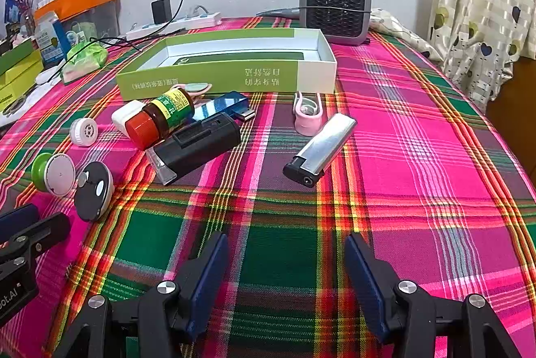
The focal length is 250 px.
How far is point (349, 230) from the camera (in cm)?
13.1
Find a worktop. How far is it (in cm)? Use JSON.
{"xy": [429, 163], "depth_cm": 17.1}
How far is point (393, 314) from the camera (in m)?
0.066
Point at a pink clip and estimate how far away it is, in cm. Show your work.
Position in the image: (307, 116)
Opposite edges: (293, 114), (322, 115)
Apparent size = √((322 − 293)² + (115 − 114)²) = 29 px
Actual size ≈ 2.2 cm
Distance from the camera = focal length × actual size / apparent size = 250 × 2.2 / 29 = 19.0 cm
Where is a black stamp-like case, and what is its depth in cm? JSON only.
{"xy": [201, 146], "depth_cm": 15.7}
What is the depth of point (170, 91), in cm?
18.3
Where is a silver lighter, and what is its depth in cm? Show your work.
Position in the image: (321, 150)
Opposite edges: (310, 140), (333, 158)
Apparent size = √((333 − 310)² + (158 − 140)²) = 29 px
Actual size ≈ 2.0 cm
Distance from the camera = focal length × actual size / apparent size = 250 × 2.0 / 29 = 17.2 cm
